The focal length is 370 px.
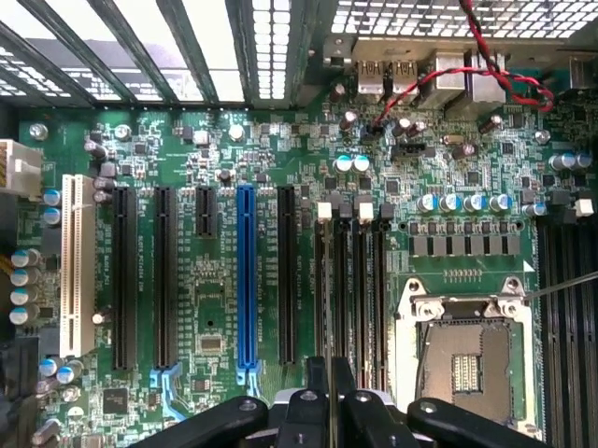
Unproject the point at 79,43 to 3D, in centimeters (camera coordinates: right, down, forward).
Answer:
(-7.9, -6.7, 13.1)

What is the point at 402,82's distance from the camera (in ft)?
0.612

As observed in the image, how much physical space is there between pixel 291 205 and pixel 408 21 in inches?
3.83

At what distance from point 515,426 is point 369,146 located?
171 mm

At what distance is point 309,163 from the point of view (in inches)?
7.75

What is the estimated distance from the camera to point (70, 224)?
0.172m

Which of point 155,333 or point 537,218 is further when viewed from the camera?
point 537,218

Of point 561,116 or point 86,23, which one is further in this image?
point 561,116

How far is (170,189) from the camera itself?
18.0 centimetres

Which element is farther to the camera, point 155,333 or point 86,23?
point 155,333

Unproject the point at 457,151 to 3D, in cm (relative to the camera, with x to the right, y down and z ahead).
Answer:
(8.6, -4.1, 19.7)

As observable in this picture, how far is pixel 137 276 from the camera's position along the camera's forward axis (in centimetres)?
18.7

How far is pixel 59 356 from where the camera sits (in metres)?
0.181

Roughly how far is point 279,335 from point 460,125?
15.1cm

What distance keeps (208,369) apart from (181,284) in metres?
0.046

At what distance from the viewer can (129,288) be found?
0.183 metres

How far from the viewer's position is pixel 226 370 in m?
0.189
